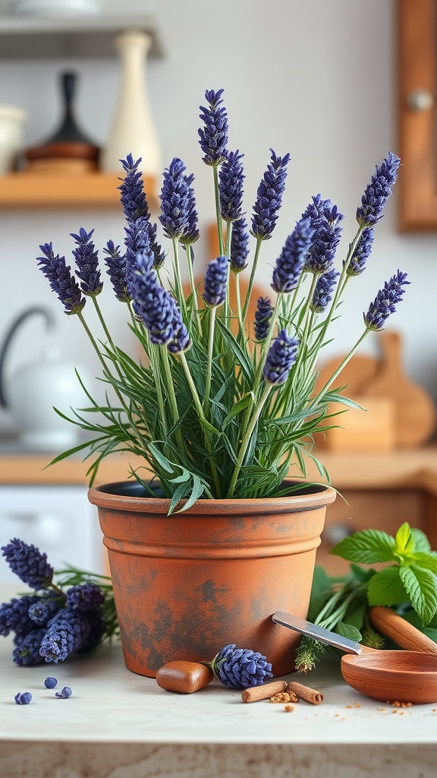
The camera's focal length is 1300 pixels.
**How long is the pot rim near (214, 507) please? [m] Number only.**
0.224

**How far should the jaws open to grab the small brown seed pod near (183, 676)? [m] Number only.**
0.028

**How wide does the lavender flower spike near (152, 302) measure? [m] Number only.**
0.031

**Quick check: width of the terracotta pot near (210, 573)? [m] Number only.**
0.185

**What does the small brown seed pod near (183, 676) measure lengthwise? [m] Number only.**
0.050

